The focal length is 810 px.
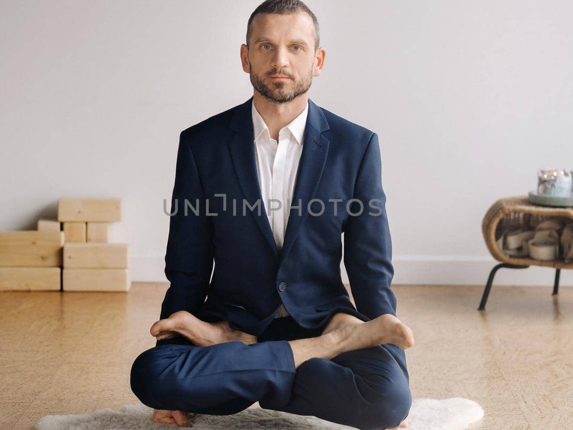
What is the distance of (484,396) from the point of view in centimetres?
252

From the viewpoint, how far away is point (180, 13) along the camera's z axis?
4.08m

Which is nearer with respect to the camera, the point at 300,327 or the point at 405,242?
the point at 300,327

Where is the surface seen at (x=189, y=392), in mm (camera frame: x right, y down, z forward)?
(-226, 411, 1867)

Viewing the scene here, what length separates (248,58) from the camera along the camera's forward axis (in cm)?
209

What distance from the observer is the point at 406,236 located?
4229 mm

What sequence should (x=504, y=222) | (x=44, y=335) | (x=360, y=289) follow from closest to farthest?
(x=360, y=289) < (x=44, y=335) < (x=504, y=222)

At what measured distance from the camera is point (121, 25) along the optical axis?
4.08 metres

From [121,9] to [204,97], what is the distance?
61 cm

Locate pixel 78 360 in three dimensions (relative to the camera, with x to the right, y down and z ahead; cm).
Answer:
(-73, 51, 281)

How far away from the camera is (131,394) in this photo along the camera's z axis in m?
2.46

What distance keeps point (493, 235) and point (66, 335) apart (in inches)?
73.8

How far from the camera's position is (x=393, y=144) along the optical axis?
13.7 ft

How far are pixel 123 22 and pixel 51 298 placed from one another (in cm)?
143

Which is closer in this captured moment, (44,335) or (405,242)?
(44,335)

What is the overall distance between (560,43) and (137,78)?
85.1 inches

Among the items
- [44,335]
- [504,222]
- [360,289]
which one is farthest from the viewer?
[504,222]

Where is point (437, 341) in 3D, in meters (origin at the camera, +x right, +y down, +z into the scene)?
(0.59, 0.49, 3.15)

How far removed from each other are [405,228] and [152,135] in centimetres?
140

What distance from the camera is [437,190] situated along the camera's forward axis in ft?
13.8

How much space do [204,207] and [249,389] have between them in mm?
514

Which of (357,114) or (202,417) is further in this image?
(357,114)

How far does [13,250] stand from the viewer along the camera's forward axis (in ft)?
12.9
